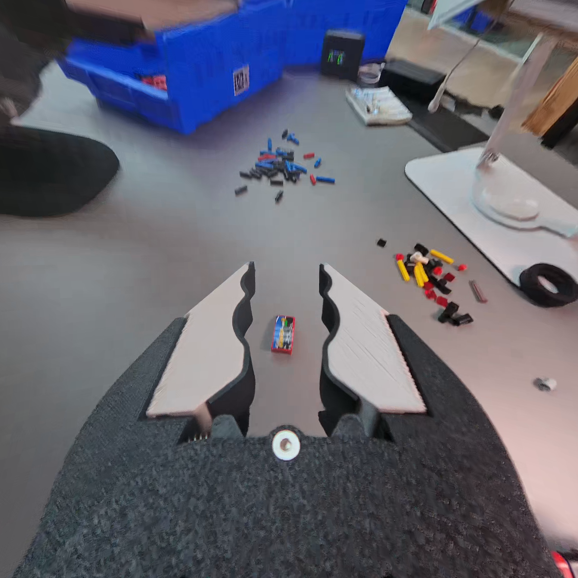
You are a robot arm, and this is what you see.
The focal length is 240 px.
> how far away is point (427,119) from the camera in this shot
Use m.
0.410
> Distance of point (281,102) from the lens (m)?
0.409
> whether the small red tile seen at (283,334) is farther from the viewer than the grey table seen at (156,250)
No.
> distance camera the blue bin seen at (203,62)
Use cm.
30.0
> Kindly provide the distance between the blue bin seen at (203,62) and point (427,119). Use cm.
35.6
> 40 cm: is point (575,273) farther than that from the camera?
No.
